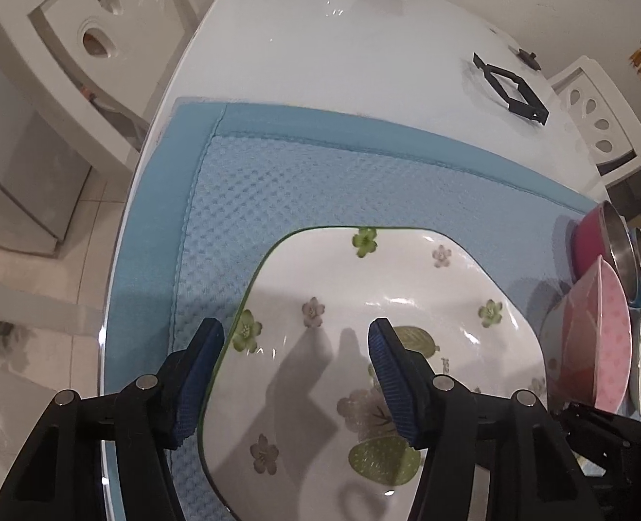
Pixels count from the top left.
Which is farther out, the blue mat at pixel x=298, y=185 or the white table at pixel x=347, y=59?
The white table.
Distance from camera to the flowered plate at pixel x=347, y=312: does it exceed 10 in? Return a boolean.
False
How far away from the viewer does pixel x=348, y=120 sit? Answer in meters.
0.205 m.
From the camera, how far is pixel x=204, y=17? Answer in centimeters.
23.2 cm.
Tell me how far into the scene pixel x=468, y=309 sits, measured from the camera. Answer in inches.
6.0 in.
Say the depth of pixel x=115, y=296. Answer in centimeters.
12.6 cm.
